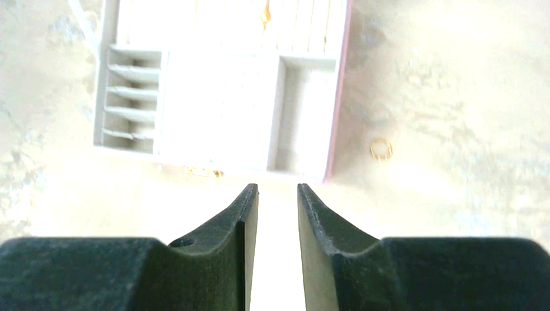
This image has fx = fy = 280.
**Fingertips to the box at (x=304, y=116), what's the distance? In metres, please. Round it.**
0.13

